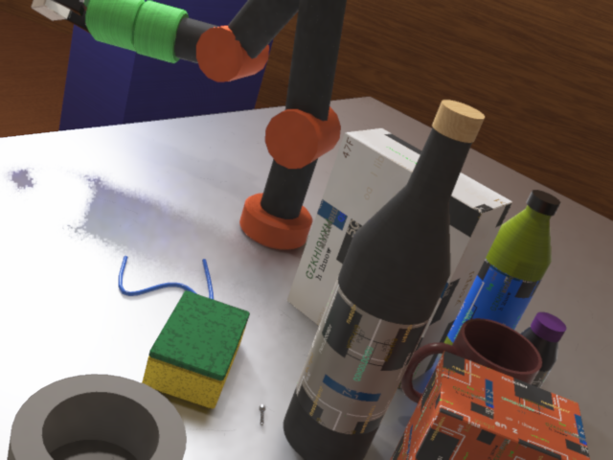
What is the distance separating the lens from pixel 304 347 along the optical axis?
690 mm

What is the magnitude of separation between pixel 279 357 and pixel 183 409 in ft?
0.406

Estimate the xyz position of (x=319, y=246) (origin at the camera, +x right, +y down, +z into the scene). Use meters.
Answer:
(0.013, 0.017, 0.708)

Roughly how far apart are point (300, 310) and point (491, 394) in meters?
0.332

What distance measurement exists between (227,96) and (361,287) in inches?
54.08

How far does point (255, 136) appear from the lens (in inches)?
45.27

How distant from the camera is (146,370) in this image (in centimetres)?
56.9

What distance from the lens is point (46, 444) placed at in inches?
18.94

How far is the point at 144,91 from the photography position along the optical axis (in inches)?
61.09

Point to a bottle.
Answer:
[511,266]

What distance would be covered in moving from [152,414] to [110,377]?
0.151 ft

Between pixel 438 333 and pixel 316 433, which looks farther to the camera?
pixel 438 333

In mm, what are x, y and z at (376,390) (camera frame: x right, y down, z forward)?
(53, 121, 524)

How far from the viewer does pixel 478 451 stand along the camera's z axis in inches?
16.09

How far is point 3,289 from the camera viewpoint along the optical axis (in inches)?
24.81

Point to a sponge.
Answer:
(195, 349)

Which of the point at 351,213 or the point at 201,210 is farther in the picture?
the point at 201,210

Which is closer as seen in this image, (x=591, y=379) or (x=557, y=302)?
(x=591, y=379)

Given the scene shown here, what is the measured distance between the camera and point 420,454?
1.375 ft
